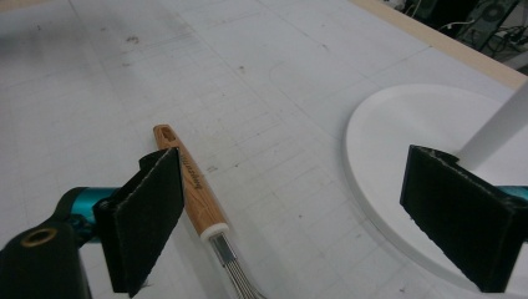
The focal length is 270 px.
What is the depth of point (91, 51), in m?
0.336
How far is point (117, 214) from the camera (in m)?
0.061
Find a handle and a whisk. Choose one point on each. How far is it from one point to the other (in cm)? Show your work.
Handle: pixel (202, 208), depth ≈ 18.3 cm
Whisk: pixel (209, 223), depth ≈ 17.6 cm
Offset across the image ≈ 1.0 cm
Depth offset = 18.3 - 17.6 = 0.7 cm
Total distance = sqrt(offset across the image^2 + depth offset^2) = sqrt(1.0^2 + 0.7^2) = 1.2 cm
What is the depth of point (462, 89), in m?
0.290
